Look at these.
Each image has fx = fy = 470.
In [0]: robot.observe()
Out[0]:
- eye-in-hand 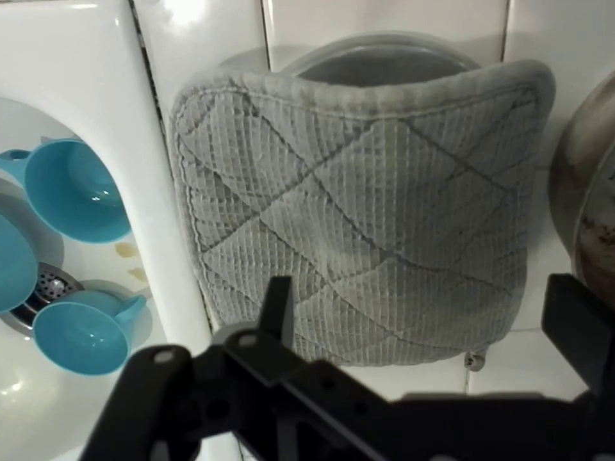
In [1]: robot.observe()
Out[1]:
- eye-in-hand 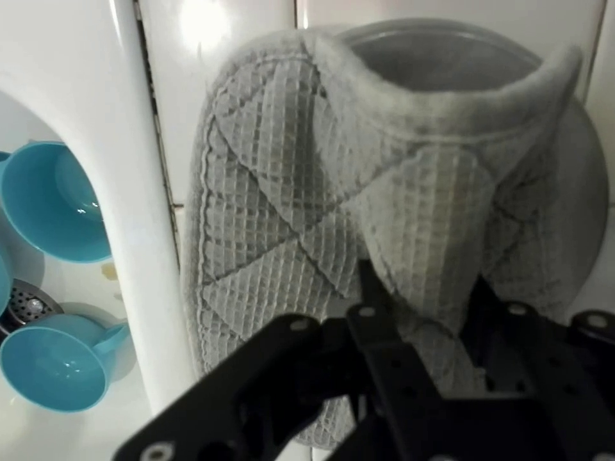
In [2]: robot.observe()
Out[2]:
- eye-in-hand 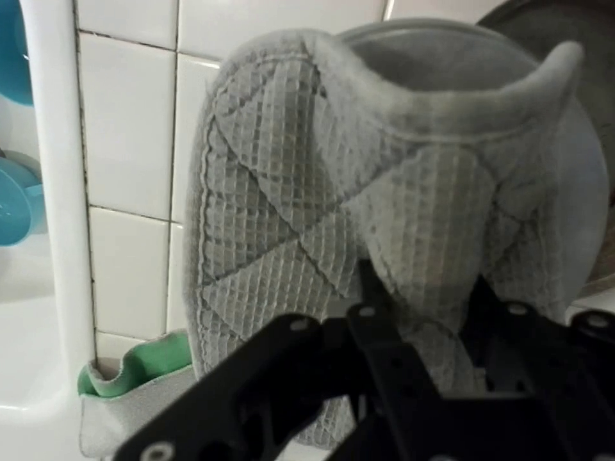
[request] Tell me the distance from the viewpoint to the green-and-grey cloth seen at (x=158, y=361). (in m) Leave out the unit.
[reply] 0.381
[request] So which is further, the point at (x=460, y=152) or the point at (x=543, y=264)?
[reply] point at (x=543, y=264)
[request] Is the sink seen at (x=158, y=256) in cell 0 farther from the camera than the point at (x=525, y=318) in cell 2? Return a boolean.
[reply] true
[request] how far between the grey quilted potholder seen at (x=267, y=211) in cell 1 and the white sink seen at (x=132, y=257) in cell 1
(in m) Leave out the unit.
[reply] 0.083
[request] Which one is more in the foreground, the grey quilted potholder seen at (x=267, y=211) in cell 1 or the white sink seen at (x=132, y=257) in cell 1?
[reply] grey quilted potholder
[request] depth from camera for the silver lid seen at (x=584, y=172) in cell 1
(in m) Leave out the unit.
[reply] 0.178
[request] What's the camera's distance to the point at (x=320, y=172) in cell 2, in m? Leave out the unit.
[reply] 0.149
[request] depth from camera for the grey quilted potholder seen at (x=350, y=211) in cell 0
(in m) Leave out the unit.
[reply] 0.181
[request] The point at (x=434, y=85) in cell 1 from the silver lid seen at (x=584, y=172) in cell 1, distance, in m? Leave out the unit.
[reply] 0.072
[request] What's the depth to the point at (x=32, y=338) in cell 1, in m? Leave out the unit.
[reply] 0.450
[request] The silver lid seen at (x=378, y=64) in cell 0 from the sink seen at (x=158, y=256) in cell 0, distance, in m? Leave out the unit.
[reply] 0.161
